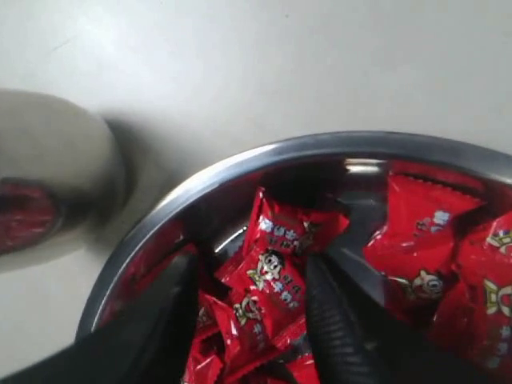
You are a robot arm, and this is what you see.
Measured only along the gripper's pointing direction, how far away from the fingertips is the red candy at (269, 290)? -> It's 2.8 cm.
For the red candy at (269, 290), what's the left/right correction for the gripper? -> 0.7 cm to the right to line up with the red candy at (269, 290).
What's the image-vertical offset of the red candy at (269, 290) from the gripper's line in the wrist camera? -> Nudge it 2.5 cm down.
